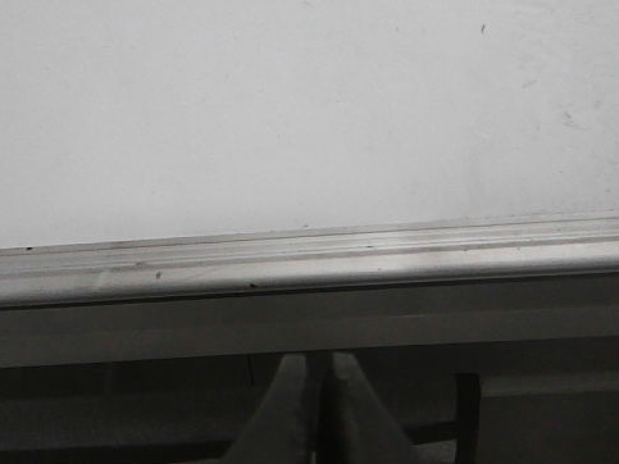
(1) How far must I push the gripper forward so the fingertips line up with the ledge at (317, 263)? Use centimeters. Roughly is fine. Use a full sentence.
Solution: For the fingertips to be even with the ledge at (317, 263), the arm must advance 11 centimeters.
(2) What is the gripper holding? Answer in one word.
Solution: Nothing
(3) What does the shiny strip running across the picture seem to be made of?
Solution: It seems to be made of metal.
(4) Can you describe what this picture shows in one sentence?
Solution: A plain, pale surface with a few small dark marks is bordered by a shiny grey edge, with a dark area below it where the blurry gripper fingers can be seen.
